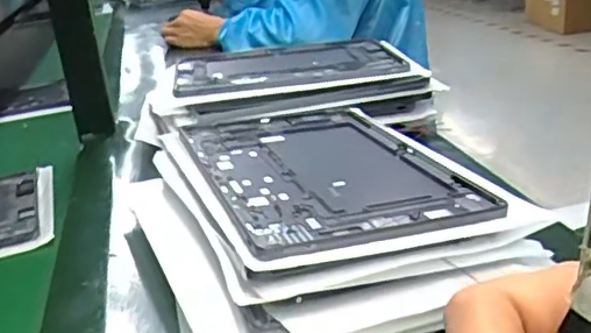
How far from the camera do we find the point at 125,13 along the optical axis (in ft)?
5.887

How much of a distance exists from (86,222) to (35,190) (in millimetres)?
117

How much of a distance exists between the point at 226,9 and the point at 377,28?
389 millimetres

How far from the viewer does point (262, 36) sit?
3.401ft

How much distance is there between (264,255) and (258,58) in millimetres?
450

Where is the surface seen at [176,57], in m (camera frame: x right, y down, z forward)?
(-0.231, -0.211, 1.248)

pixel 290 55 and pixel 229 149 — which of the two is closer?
pixel 229 149

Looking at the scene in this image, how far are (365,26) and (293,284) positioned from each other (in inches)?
35.57

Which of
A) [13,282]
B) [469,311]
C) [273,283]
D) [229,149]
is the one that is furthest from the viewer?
[229,149]

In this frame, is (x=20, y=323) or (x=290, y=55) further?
(x=290, y=55)

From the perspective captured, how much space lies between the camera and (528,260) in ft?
1.348

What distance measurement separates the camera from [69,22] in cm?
69.5

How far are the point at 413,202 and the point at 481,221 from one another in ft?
0.150

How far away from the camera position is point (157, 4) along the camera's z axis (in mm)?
1829

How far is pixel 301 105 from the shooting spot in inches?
25.25

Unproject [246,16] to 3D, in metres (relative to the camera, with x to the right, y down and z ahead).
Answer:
(-0.082, -0.248, 1.073)

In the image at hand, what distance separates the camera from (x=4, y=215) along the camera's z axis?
1.934 ft

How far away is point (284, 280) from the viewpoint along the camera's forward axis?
0.363 m

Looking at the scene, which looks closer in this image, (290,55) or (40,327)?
(40,327)

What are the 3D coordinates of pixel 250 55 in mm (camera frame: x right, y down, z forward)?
(-56, -138, 804)

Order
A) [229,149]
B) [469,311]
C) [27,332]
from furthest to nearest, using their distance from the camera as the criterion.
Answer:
[229,149] > [27,332] > [469,311]

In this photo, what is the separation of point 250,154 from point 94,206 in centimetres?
16.1

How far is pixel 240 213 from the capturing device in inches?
16.55
